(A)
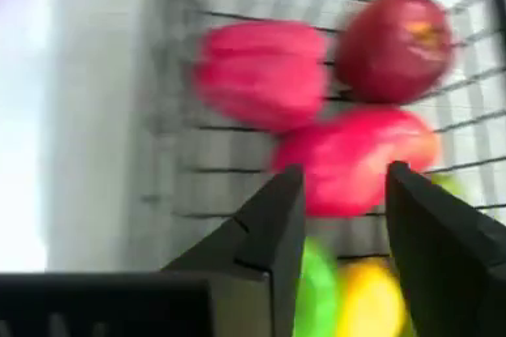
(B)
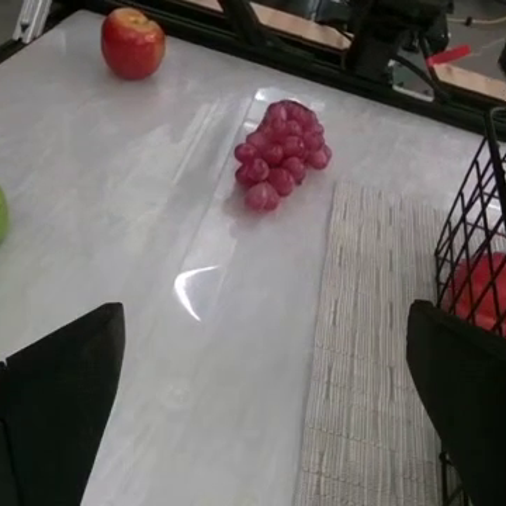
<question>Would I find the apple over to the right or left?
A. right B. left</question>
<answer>B.</answer>
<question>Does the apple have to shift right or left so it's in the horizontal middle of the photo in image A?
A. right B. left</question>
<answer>B.</answer>
